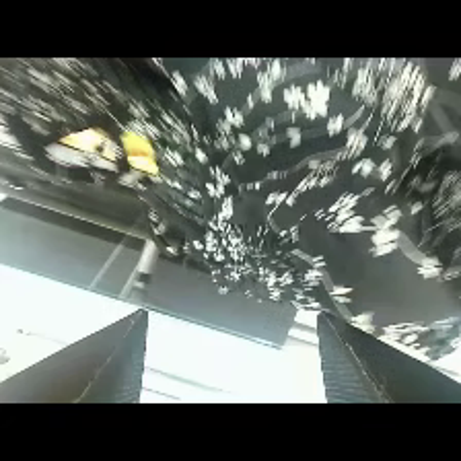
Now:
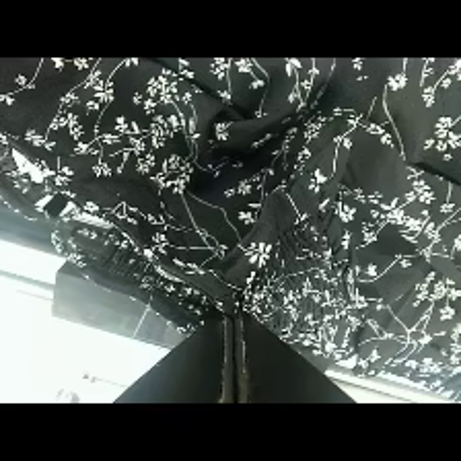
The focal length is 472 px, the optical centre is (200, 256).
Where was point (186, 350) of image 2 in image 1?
on the gripper
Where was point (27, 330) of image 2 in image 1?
out of view
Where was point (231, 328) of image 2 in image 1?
on the gripper
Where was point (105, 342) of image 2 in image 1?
[44, 290]
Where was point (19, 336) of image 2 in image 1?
out of view
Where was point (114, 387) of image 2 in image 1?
[53, 344]
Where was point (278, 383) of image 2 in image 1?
on the gripper
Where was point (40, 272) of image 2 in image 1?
out of view
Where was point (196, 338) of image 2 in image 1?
on the gripper
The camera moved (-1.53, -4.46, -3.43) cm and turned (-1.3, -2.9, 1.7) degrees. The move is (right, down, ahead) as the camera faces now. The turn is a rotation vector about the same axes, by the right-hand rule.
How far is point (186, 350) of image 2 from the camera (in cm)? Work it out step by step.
Match in image 1: it moves with the camera, so can't triangulate
Depth by eye ≈ 12.5 cm
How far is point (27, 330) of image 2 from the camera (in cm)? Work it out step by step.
Match in image 1: out of view, so can't triangulate
Depth by eye ≈ 34.2 cm
